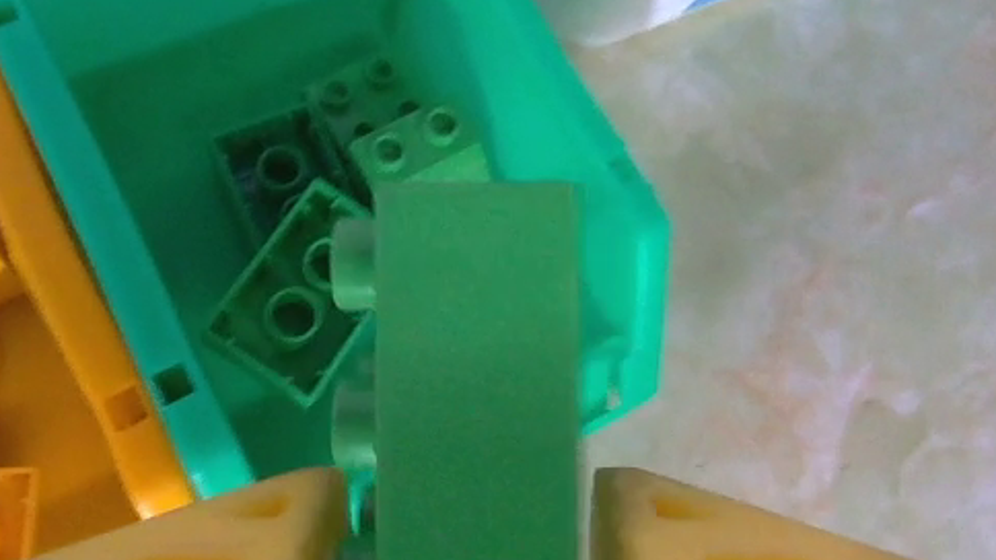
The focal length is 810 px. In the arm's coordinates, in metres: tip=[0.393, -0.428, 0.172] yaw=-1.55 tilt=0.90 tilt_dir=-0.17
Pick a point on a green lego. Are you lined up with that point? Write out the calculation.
Green lego: at (478, 392)
Spot straight below the gripper: (468, 456)
Gap right in the image ≈ -0.006 m
Gap up in the image ≈ 0.004 m
Image right, in the arm's axes = (cos(yaw), sin(yaw)) = (cos(-1.55), sin(-1.55)) = (0.021, -1.000)
Image up, in the arm's axes = (-sin(yaw), cos(yaw)) = (1.000, 0.021)
Move = gap right × image right + gap up × image up = -0.006 × (0.021, -1.000) + 0.004 × (1.000, 0.021) = (0.004, 0.006) m
Goal = tip + move = (0.393, -0.428) + (0.004, 0.006) = (0.397, -0.422) m
Distance to move = √(0.004² + 0.006²) = 0.007 m
Lined up (within 0.02 m)? 0.007 < 0.02, so yes
